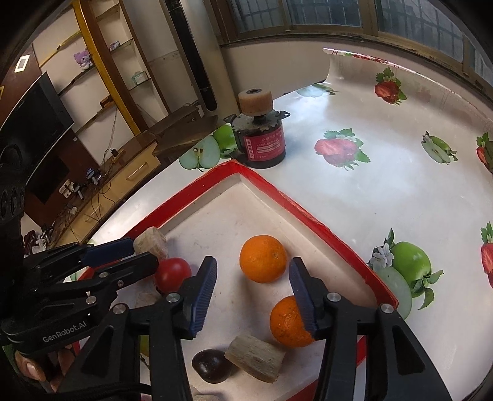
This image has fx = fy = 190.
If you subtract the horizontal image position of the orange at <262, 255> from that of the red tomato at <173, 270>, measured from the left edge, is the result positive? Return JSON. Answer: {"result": "no"}
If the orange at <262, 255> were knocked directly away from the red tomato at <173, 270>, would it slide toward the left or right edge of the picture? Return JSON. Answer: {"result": "right"}
